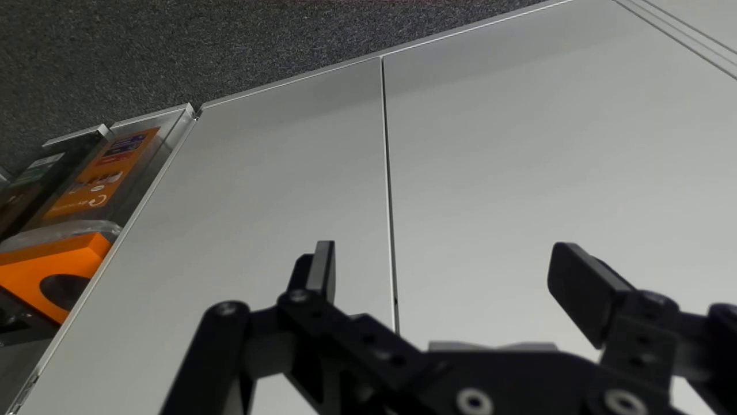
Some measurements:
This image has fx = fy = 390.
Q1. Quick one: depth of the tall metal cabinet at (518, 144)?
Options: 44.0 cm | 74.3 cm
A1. 74.3 cm

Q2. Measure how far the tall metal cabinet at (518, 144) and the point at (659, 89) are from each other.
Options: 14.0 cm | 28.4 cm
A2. 28.4 cm

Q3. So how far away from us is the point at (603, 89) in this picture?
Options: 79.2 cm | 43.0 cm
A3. 79.2 cm

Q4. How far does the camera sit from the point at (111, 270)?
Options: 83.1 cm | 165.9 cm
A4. 83.1 cm

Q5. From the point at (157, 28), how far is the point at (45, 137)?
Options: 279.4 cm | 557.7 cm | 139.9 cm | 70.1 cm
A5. 70.1 cm

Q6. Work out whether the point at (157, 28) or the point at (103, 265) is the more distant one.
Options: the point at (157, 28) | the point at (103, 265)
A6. the point at (157, 28)

